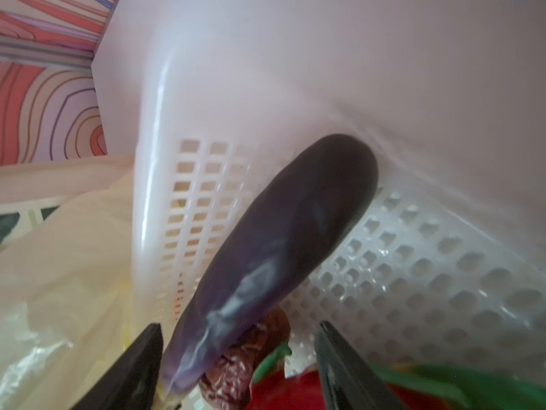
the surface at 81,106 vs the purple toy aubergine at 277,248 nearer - the purple toy aubergine at 277,248
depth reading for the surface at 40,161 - 45.8 centimetres
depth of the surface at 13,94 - 41.7 centimetres
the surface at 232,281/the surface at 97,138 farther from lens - the surface at 97,138
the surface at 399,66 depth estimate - 12.3 centimetres
